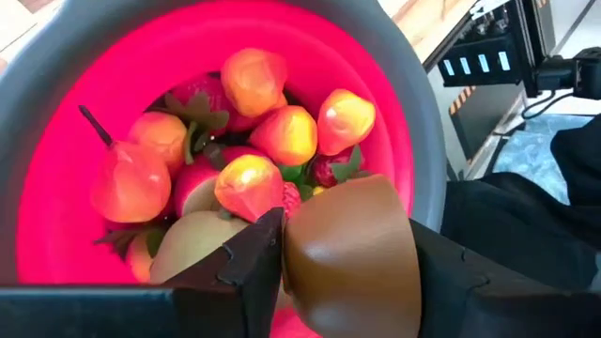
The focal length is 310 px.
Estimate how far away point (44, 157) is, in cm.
9.7
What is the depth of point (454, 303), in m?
0.061
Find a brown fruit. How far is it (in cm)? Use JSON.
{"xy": [352, 245], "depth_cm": 7.8}
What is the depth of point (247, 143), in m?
0.167
